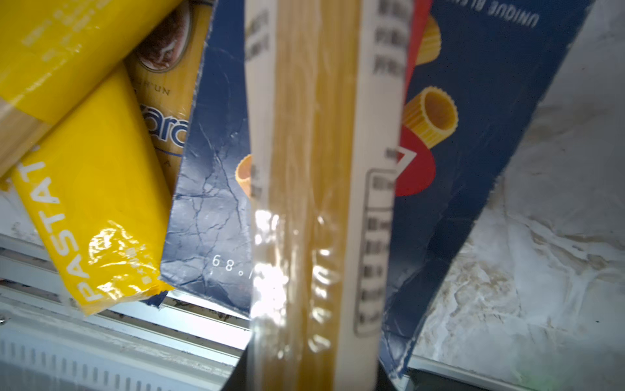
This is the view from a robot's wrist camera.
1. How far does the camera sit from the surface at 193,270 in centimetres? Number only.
11.8
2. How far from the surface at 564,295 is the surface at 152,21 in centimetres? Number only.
33.3
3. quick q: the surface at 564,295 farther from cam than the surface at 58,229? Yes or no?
yes
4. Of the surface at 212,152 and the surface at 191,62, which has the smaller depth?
surface at 212,152
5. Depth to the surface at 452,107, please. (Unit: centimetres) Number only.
9.3
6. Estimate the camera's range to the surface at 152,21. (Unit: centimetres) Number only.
11.9
